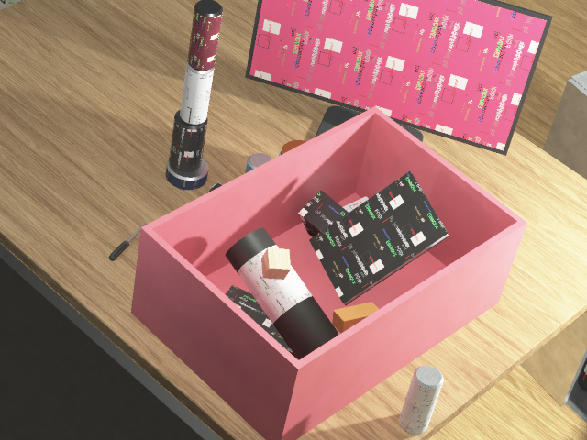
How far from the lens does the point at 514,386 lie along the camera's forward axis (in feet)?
12.787

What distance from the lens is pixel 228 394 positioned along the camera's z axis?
2.637m

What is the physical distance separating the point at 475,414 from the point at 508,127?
0.984m

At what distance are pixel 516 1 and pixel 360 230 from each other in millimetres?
2554

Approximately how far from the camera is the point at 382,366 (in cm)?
270.4

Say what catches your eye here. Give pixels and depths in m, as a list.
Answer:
- screwdriver (123, 247): 2.874 m
- cube (275, 263): 2.658 m

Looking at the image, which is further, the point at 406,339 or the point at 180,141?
the point at 180,141

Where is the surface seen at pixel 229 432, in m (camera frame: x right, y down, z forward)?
(-0.111, 0.369, 2.608)

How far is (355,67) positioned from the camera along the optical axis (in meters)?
3.105

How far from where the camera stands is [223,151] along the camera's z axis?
123.56 inches

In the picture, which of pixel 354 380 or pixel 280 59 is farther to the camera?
pixel 280 59

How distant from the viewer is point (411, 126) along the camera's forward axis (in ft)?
10.387

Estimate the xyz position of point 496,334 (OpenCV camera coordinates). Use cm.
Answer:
(38.9, 21.9, 288.0)

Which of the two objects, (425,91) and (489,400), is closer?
(425,91)

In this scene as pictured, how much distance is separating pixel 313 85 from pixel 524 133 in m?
1.648

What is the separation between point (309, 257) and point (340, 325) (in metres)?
0.293

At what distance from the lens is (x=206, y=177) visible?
9.995 feet

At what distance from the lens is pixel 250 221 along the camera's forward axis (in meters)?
2.862
